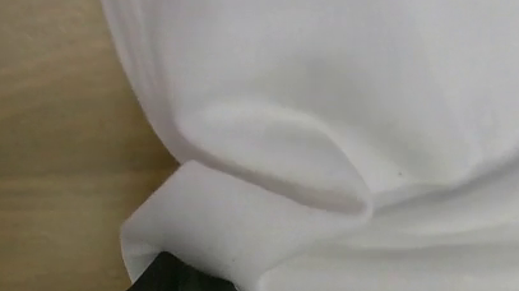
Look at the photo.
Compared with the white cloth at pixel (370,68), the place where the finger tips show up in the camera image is lower.
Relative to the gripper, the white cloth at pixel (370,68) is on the right.
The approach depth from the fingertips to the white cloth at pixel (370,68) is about 3.1 centimeters.
